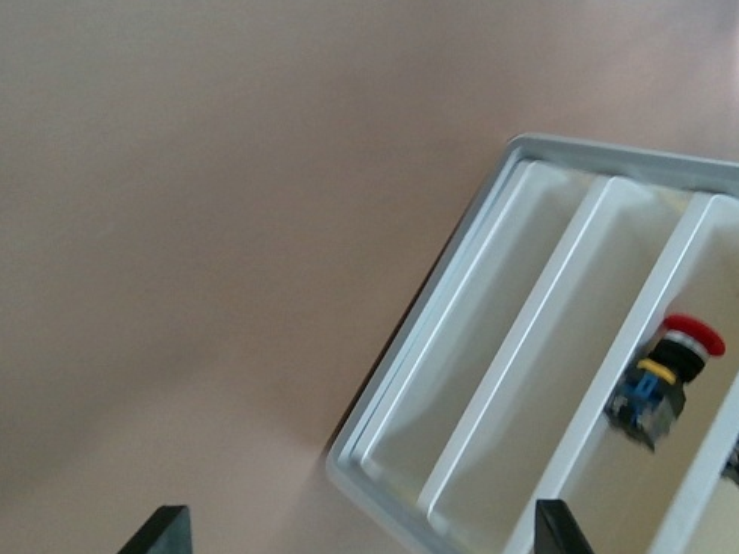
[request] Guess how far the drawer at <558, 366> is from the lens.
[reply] 37.1 cm
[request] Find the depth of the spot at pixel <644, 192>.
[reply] 36.4 cm
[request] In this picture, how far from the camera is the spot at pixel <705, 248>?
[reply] 33.7 cm
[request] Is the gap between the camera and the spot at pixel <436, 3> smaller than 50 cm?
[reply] Yes
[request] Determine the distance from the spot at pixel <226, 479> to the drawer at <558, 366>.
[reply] 22.2 cm
